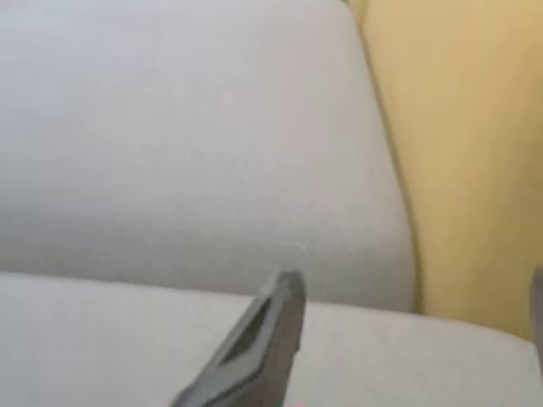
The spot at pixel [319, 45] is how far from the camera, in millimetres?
971 millimetres

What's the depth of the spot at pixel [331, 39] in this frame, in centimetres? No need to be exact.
102 centimetres

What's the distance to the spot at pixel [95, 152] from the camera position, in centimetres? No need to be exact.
56 centimetres

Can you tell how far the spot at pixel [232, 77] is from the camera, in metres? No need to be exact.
0.74 metres

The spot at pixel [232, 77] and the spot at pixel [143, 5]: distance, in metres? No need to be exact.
0.28 metres

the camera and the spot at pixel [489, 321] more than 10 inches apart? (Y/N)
Y

